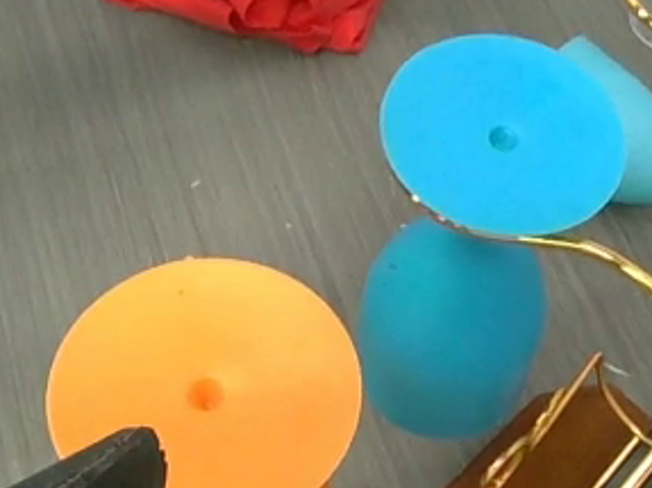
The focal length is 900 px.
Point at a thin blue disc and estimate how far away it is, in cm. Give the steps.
Pixel: (498, 130)
Opposite edges: (382, 135), (623, 135)
Apparent size = 623 − 382 = 241 px
Real size ≈ 7.5 cm
Depth = focal length × real size ÷ apparent size = 900 × 7.5 ÷ 241 = 28.0 cm
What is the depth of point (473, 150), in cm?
26.7
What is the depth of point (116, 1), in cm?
64.5
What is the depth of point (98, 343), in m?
0.219
